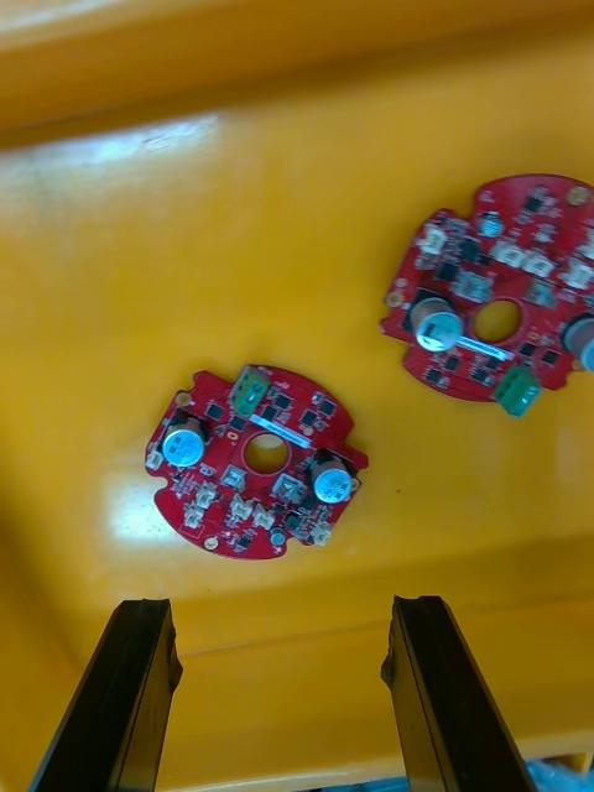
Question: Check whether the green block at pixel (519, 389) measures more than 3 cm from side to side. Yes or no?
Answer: No

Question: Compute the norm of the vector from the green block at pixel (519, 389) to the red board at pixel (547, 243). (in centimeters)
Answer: 5.7 cm

